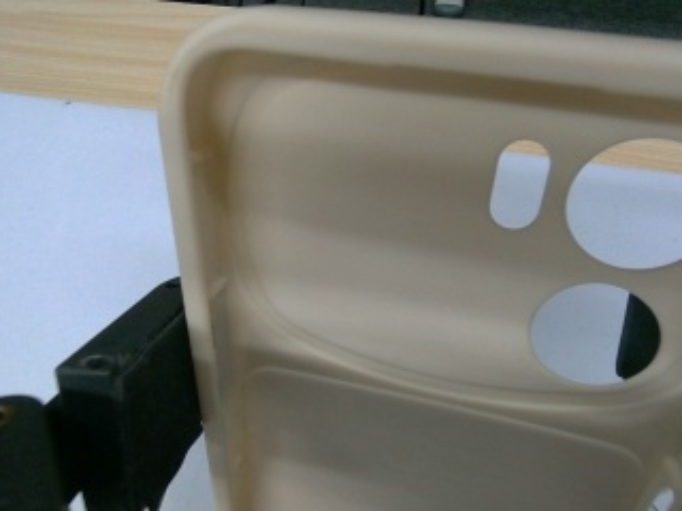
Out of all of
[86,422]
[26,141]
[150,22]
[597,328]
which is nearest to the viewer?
[86,422]

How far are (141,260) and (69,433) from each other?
0.482ft

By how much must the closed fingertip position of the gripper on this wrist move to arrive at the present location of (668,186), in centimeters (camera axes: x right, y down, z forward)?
(11.7, -3.5, 6.8)

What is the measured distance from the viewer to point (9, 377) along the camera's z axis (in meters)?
0.193

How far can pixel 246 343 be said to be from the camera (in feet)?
0.269

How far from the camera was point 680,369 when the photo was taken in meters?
0.065

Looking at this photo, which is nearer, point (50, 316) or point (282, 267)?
point (282, 267)

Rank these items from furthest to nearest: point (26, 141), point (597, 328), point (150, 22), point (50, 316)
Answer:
point (150, 22), point (26, 141), point (50, 316), point (597, 328)

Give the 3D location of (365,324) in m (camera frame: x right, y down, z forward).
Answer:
(0.004, 0.011, 0.076)

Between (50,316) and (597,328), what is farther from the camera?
(50,316)

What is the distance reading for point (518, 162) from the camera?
195 millimetres

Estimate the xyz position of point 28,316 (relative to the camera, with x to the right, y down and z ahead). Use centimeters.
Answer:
(-13.0, 2.5, 20.2)

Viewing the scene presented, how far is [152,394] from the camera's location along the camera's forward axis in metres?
0.071

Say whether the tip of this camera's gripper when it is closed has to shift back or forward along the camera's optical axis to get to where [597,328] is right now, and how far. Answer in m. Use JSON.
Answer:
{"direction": "forward", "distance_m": 0.052}

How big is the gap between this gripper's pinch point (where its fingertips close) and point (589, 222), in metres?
0.109

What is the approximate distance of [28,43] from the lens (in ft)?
0.900

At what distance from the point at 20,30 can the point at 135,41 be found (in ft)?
0.240

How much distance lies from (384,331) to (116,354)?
1.56 inches

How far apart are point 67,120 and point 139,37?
0.068 m

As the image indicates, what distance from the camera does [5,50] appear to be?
0.273 metres

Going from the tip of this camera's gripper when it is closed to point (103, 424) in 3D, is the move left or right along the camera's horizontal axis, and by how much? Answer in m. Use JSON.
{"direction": "left", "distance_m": 0.050}

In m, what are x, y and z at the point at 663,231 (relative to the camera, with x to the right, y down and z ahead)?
(0.128, -0.010, 0.173)

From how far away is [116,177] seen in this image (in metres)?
0.223

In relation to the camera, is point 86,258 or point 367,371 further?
point 86,258

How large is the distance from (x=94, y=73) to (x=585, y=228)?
0.840 ft

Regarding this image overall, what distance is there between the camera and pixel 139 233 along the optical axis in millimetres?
210

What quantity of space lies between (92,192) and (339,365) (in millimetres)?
188
